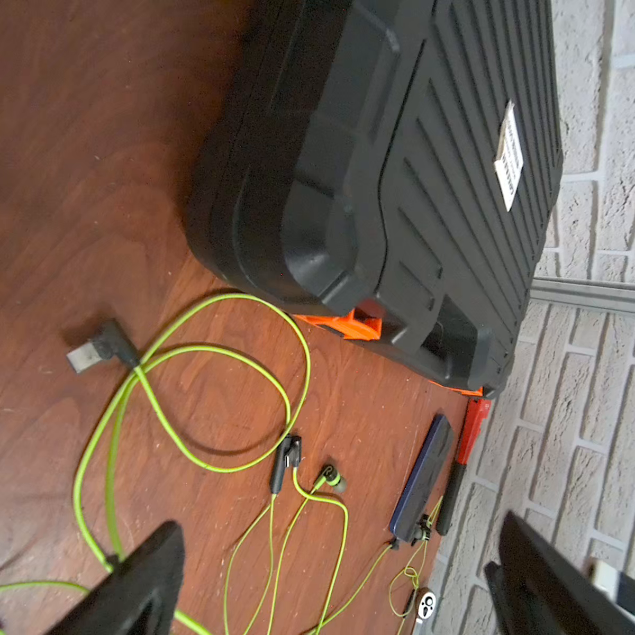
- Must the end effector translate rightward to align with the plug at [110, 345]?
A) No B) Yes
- A) No
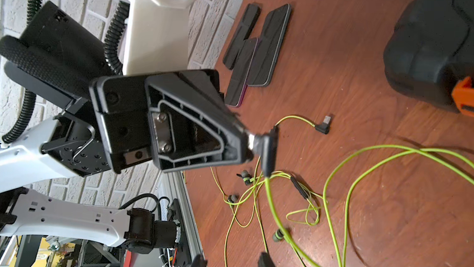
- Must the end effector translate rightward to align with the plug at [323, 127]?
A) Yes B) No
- A) Yes
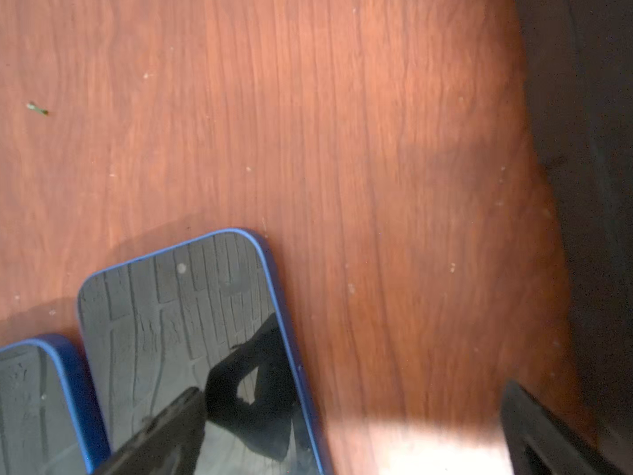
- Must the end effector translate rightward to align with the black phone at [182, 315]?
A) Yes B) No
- B) No
